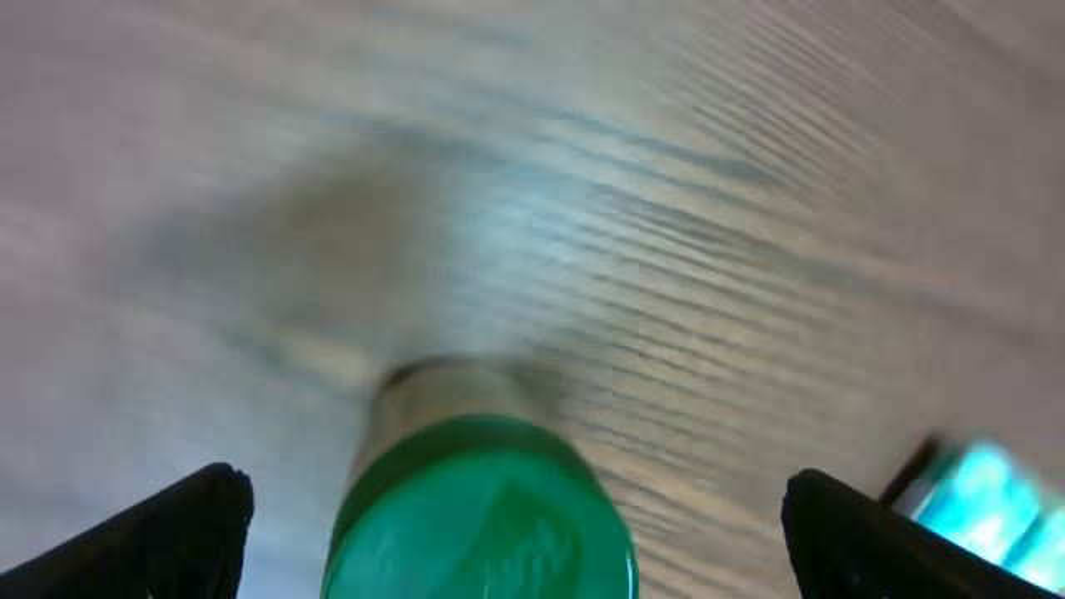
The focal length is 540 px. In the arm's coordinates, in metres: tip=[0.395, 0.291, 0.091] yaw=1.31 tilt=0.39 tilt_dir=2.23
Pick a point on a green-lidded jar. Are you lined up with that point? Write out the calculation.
Green-lidded jar: at (478, 518)
Going straight down, the gripper lands at: (519, 481)
Offset right in the picture: about -0.008 m
Offset up in the picture: about -0.006 m
Picture right, in the arm's axes = (cos(yaw), sin(yaw)) = (cos(1.31), sin(1.31)) = (0.258, 0.966)
Picture up, in the arm's axes = (-sin(yaw), cos(yaw)) = (-0.966, 0.258)
Move = offset right * picture right + offset up * picture up = -0.008 * (0.258, 0.966) + (-0.006) * (-0.966, 0.258) = (0.004, -0.009) m
Target = tip + move = (0.395, 0.291) + (0.004, -0.009) = (0.399, 0.282) m
Length of the move = sqrt(0.004^2 + (-0.009)^2) = 0.010 m
Lined up (within 0.02 m)? 0.010 < 0.02, so yes
